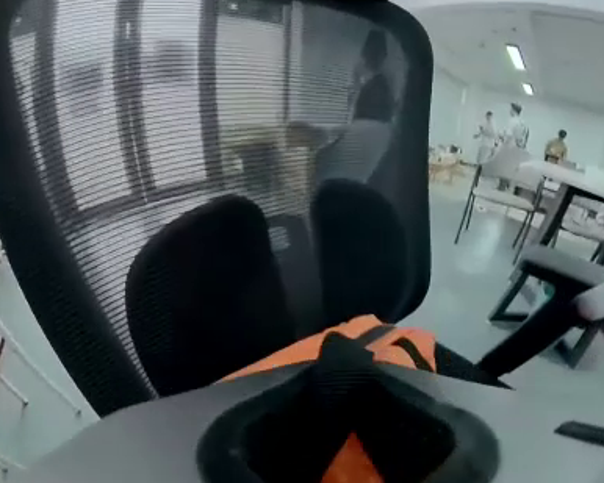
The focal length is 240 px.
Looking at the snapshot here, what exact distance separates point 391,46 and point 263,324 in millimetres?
383

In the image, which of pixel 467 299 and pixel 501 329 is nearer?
pixel 501 329

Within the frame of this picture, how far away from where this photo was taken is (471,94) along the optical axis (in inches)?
186.95

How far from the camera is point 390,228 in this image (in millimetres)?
292

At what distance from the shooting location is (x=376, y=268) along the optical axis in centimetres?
29.2

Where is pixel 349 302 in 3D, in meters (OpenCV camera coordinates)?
(0.057, 0.076, 0.282)

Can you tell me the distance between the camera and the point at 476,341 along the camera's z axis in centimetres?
83.8

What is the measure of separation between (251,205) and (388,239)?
0.602 ft

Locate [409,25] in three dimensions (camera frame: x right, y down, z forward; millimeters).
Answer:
(139, -313, 242)

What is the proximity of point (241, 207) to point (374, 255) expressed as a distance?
173 millimetres

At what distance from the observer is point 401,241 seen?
1.003ft

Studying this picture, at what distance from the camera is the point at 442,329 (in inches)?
37.05

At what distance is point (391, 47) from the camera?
0.833 ft

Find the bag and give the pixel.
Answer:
(385, 347)

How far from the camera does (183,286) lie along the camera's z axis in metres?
0.18

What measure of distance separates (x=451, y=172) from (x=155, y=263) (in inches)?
201.24

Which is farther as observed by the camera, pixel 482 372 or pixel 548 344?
pixel 482 372

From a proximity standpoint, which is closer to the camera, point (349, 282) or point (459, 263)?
point (349, 282)
